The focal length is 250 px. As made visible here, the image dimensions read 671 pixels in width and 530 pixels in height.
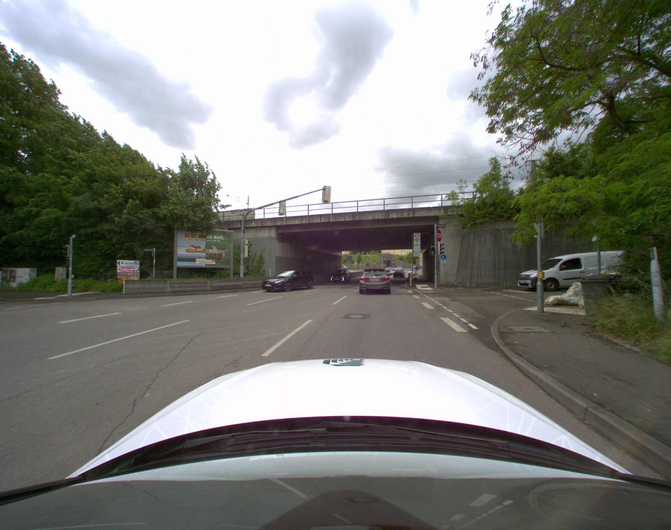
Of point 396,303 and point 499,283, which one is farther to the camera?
point 499,283

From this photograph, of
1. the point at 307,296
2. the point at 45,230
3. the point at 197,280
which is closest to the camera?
the point at 307,296

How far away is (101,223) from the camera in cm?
1724

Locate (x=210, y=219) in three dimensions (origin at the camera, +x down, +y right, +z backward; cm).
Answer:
(-328, -983, -1908)

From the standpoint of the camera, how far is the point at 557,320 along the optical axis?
20.9 feet

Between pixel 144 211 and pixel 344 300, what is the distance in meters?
15.1

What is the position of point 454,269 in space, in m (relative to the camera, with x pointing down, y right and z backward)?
(0.48, 8.96, -19.59)

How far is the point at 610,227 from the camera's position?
548 cm

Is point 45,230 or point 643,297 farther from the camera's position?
point 45,230

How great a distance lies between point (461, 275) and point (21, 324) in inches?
827

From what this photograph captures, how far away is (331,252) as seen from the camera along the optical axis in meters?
40.8

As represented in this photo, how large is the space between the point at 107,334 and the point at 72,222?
16.2 m

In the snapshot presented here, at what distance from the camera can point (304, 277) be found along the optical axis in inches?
704

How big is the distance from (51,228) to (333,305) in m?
22.5

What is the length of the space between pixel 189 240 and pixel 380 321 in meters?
16.7

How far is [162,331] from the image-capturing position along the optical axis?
19.4ft

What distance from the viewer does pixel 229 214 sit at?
29.9m

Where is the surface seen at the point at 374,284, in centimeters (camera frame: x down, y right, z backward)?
(109, 181, -1336)

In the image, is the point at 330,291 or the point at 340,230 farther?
the point at 340,230

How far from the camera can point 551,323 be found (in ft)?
20.3

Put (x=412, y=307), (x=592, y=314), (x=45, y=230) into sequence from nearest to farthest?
(x=592, y=314)
(x=412, y=307)
(x=45, y=230)

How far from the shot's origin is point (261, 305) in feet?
32.5

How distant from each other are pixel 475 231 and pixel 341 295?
1098cm
